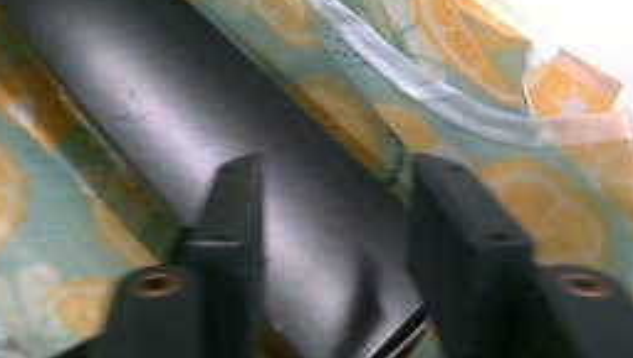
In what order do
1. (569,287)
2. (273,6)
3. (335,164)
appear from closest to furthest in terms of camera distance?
(569,287), (335,164), (273,6)

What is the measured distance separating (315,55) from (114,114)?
0.217ft

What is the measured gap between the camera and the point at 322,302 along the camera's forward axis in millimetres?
131

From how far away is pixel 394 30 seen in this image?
146 millimetres

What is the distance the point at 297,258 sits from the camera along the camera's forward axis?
13.3 centimetres

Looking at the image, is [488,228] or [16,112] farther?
[16,112]

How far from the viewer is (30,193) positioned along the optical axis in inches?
5.37

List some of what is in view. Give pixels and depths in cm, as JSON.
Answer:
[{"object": "box", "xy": [179, 99], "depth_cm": 15.6}]

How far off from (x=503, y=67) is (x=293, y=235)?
3.61 inches

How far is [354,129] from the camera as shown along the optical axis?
0.569 feet

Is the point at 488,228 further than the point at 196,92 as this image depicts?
No

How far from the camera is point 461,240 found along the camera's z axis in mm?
79

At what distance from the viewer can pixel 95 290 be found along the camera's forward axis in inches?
5.20

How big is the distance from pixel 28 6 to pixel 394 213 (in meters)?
0.133

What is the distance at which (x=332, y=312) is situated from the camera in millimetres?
132

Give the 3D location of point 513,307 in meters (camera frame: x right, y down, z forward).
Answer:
(0.027, 0.018, 0.077)

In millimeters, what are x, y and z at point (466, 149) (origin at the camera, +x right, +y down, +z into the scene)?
(38, -8, 137)

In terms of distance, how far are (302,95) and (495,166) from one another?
0.240 ft
